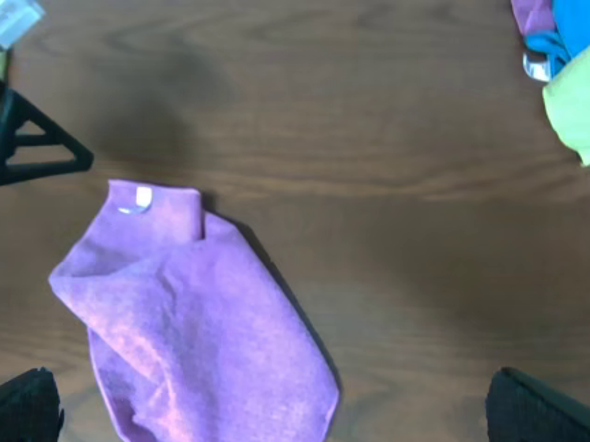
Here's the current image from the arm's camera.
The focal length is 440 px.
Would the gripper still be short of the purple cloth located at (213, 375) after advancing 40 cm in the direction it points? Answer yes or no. no
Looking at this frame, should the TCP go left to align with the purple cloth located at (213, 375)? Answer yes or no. yes
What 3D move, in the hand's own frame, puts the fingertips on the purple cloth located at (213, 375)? 4.3 cm to the left, 17.1 cm down, 20.5 cm forward
